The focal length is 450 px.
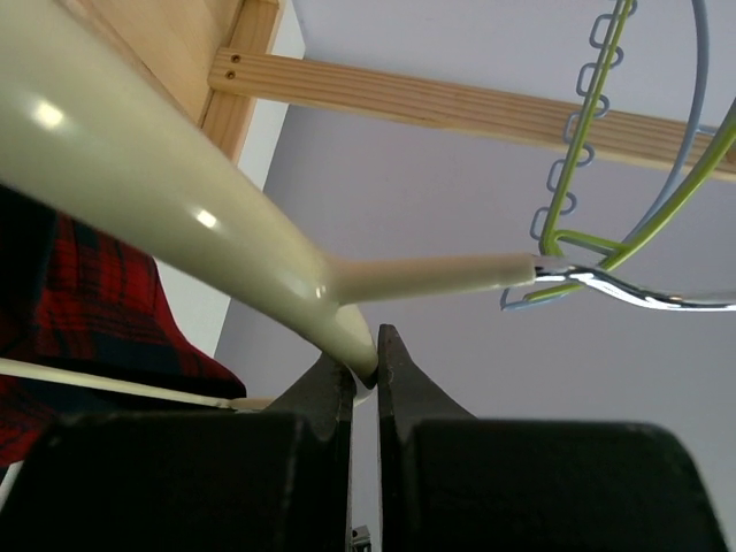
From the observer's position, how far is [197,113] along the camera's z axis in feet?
1.57

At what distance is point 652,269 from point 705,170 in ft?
1.47

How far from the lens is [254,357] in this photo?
74.0 centimetres

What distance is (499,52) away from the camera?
2.309 feet

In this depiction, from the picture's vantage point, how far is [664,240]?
73.8 cm

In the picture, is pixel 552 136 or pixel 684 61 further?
pixel 684 61

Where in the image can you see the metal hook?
(644, 293)

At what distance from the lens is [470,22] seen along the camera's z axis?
0.66 m

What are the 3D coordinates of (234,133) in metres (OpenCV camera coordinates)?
(-0.152, -0.160, 0.493)

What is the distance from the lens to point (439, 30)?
68.5 cm

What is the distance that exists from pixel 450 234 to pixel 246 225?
0.71 m

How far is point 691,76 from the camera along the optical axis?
2.087ft

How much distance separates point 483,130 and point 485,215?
1.029ft

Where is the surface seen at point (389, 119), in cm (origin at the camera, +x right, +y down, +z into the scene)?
(1.9, -17.4, 48.6)

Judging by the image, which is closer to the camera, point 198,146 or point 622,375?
point 198,146

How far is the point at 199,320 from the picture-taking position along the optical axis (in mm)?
610

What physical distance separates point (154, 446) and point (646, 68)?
2.603 feet

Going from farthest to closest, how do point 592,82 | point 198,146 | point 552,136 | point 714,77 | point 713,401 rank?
point 713,401 → point 714,77 → point 552,136 → point 592,82 → point 198,146
